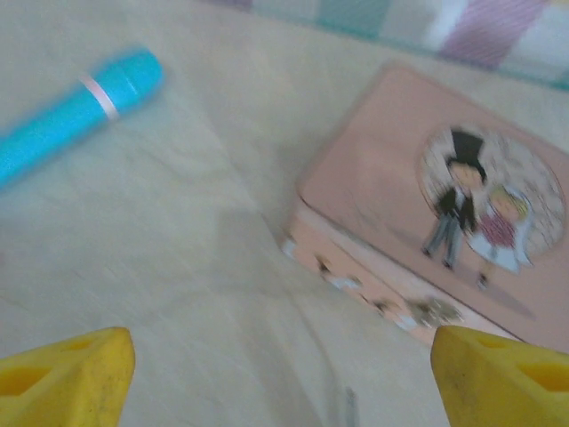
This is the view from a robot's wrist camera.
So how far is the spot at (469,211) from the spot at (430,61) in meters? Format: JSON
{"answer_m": 0.294}

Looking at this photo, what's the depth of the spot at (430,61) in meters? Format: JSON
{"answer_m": 0.451}

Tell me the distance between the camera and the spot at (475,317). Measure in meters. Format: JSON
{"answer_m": 0.210}

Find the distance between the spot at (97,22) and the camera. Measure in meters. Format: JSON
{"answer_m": 0.392}

